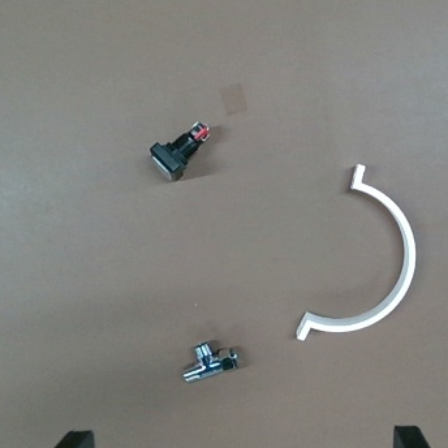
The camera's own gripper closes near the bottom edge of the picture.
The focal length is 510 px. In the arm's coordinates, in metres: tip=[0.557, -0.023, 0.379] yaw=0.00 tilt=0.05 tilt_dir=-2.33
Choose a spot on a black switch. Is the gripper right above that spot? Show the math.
Black switch: at (175, 151)
Going straight down, the gripper lands at: (281, 262)
Offset right in the image ≈ -0.101 m
Offset up in the image ≈ 0.118 m
Image right, in the arm's axes = (cos(yaw), sin(yaw)) = (cos(0.00), sin(0.00)) = (1.000, 0.000)
Image up, in the arm's axes = (-sin(yaw), cos(yaw)) = (0.000, 1.000)
Move = offset right · image right + offset up · image up = -0.101 · (1.000, 0.000) + 0.118 · (0.000, 1.000) = (-0.101, 0.118) m
Target = tip + move = (0.557, -0.023) + (-0.101, 0.118) = (0.456, 0.095) m
Length of the move = √((-0.101)² + 0.118²) = 0.155 m
Lined up (within 0.02 m)? 0.155 ≥ 0.02, so no
